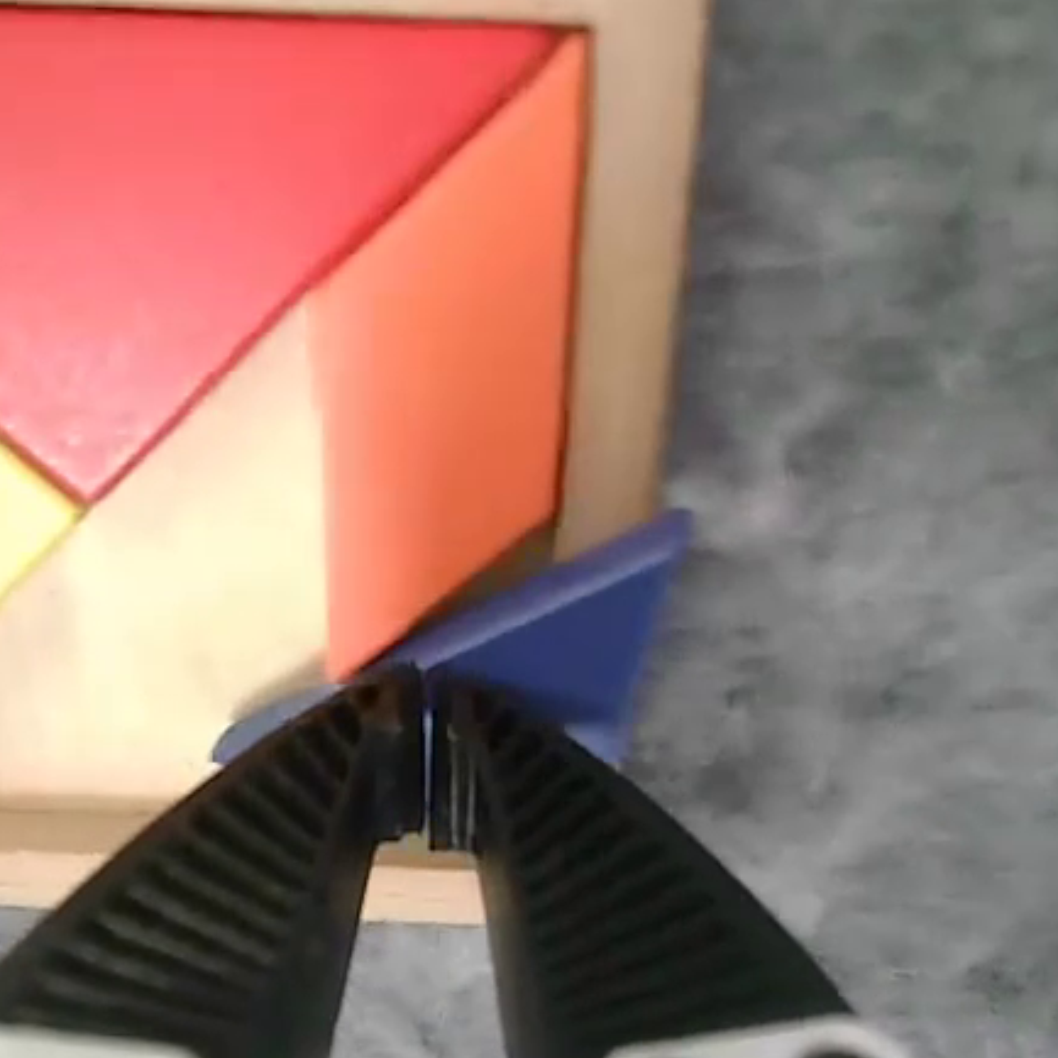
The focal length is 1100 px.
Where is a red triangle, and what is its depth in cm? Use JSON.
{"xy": [64, 204], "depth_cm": 10.4}
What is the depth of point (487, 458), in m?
0.117
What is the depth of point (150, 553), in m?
0.130
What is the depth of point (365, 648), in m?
0.129
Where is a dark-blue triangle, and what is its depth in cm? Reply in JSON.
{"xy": [597, 599], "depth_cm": 11.5}
